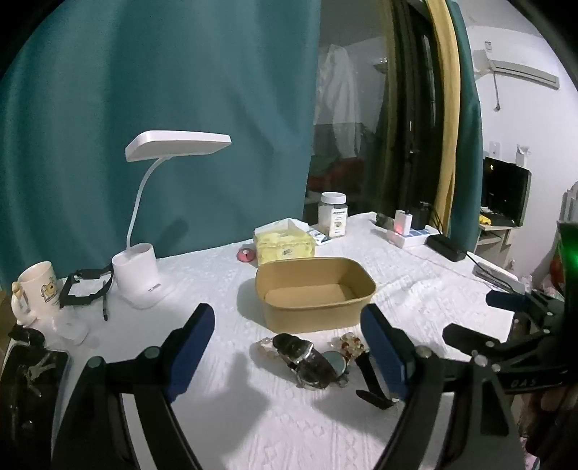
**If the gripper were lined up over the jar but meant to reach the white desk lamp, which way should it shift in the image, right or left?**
left

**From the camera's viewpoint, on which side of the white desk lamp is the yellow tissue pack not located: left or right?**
left

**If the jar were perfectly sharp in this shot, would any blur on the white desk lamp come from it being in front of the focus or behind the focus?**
in front of the focus

